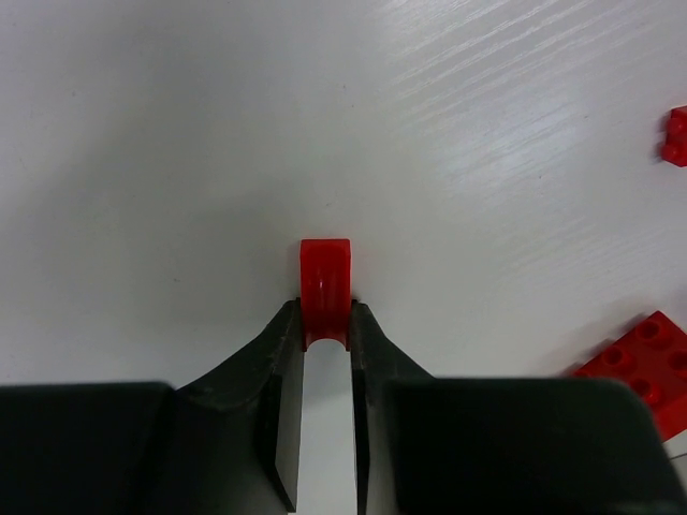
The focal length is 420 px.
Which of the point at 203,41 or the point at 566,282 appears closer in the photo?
the point at 203,41

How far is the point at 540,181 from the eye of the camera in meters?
0.131

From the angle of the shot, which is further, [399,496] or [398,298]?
[398,298]

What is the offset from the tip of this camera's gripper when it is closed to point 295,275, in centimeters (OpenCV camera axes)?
(-1.1, -1.3, -0.6)

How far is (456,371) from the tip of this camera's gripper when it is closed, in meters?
0.064

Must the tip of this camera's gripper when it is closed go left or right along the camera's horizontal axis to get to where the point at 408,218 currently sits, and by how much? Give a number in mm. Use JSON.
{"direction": "right", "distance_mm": 26}

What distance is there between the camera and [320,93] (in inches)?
4.45

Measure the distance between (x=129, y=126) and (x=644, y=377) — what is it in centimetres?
19.0

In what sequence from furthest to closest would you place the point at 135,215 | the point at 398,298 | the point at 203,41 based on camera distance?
the point at 398,298 > the point at 135,215 > the point at 203,41

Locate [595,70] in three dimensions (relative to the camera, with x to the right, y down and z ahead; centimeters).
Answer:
(6.8, -5.2, 11.4)

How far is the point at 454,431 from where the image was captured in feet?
0.103

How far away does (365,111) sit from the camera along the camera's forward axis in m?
0.116

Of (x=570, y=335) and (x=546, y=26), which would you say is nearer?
(x=546, y=26)

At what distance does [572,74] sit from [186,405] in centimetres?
12.5

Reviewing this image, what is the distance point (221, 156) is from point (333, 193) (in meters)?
0.034

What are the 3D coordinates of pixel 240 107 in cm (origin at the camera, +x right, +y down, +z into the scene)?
(-2.9, -4.1, 11.3)

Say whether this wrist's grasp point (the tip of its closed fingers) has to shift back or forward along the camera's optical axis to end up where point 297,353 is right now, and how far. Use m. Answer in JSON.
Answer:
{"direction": "back", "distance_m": 0.042}

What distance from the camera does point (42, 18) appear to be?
10.0 centimetres

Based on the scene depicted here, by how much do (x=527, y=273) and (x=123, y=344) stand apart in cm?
14.9

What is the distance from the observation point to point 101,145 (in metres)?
0.116

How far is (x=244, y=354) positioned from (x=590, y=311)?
0.440ft

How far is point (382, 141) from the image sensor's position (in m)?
0.121

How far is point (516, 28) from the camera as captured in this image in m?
0.108

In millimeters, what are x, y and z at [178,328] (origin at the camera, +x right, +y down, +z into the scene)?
(-61, 26, 152)

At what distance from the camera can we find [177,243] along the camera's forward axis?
5.26 inches

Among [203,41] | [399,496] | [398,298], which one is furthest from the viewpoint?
[398,298]

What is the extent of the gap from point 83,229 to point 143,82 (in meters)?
0.051
